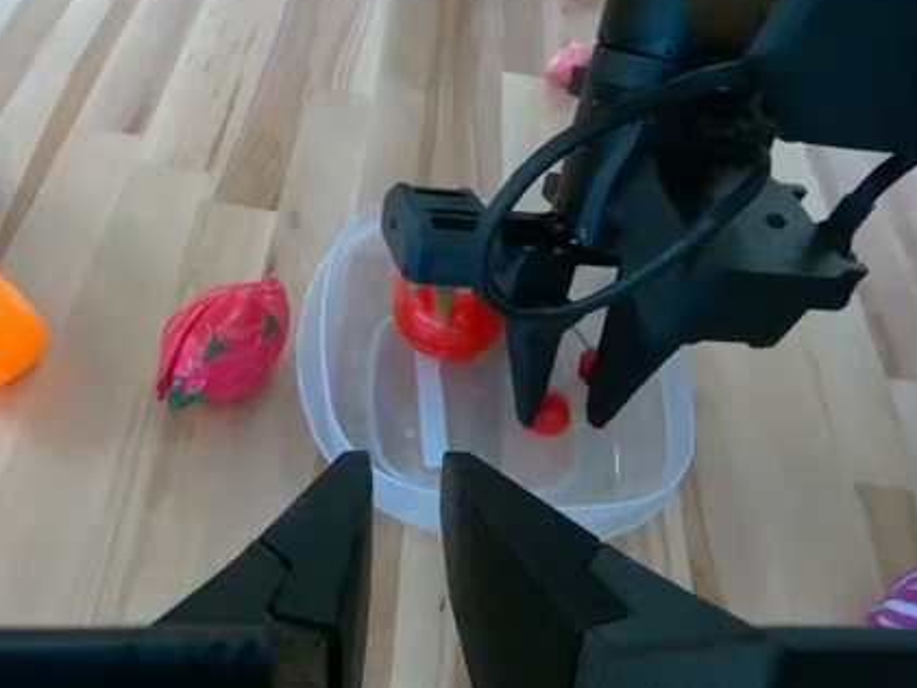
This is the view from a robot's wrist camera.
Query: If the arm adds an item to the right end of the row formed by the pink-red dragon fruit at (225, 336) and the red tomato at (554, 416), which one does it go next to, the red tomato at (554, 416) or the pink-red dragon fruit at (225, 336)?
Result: the red tomato
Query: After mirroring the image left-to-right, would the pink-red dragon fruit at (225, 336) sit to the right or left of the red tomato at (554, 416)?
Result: right
